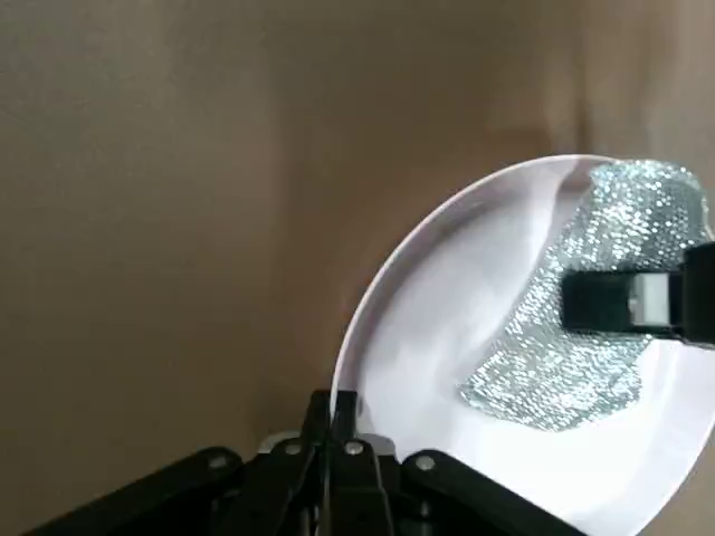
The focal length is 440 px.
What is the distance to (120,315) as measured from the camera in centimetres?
13.9

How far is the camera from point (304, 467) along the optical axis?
0.104 m

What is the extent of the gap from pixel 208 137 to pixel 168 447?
0.350 ft

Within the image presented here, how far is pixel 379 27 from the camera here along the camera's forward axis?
14.3 centimetres

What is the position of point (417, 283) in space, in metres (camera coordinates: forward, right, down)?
(0.157, 0.021, 0.003)

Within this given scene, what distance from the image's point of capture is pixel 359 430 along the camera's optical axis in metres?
0.128

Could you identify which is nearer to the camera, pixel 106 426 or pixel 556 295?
pixel 106 426

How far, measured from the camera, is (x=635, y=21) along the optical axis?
167 mm

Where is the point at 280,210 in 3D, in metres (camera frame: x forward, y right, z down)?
(0.146, -0.026, -0.021)

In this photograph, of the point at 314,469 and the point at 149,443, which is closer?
the point at 314,469

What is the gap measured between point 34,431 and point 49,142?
3.60 inches

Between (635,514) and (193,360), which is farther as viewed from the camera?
(635,514)

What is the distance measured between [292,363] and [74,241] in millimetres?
80

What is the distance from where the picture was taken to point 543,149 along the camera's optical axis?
167mm

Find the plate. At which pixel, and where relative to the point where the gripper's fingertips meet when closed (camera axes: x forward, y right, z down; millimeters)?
[448,323], offset (8, 42, -32)

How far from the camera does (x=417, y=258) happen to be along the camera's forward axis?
15.4 cm

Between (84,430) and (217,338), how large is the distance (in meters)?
0.052

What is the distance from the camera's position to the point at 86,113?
12.5 cm

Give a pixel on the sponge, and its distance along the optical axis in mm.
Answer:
[582, 335], 175 mm
